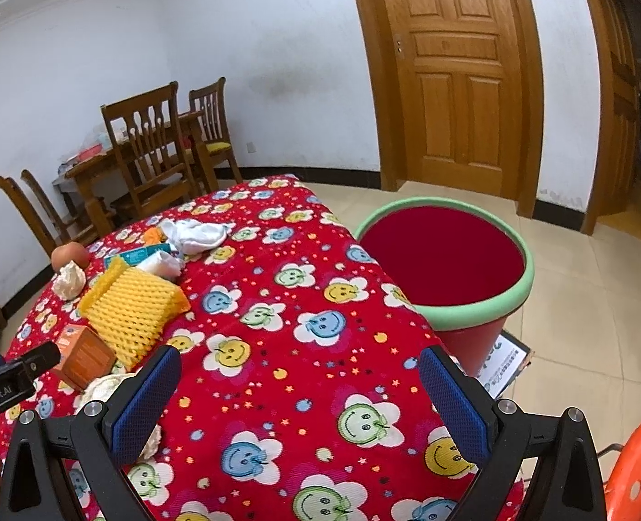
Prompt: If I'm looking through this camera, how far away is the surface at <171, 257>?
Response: 279 millimeters

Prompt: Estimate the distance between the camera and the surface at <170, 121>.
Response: 1134 millimeters

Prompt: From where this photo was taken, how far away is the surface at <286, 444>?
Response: 138 millimeters

